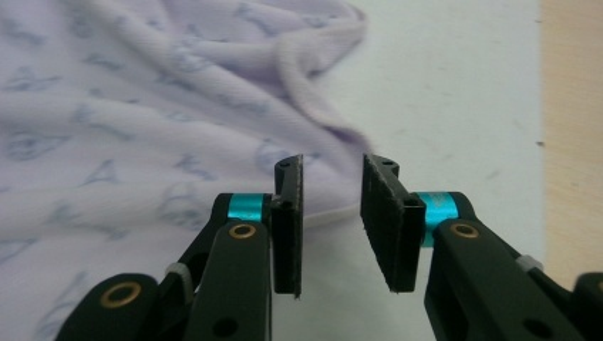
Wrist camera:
What's the range from the camera to the cloth @ (x=142, y=107) in m? Just the number.
0.140
In three-dimensional space, how far apart are point (x=347, y=192) and the cloth @ (x=142, y=107) in m? Just the number.
0.099
Estimate the distance from the camera to point (x=70, y=193). Answer in m. Just the number.
0.110
How far off is point (x=347, y=192) from whoever took this picture in m? Just the number.
0.119
Estimate how far from the lens point (x=196, y=127) is. Answer in m. Just the number.
0.128
Now find how far point (x=70, y=193) is from point (x=377, y=145). Answer in m. Just the number.
0.133
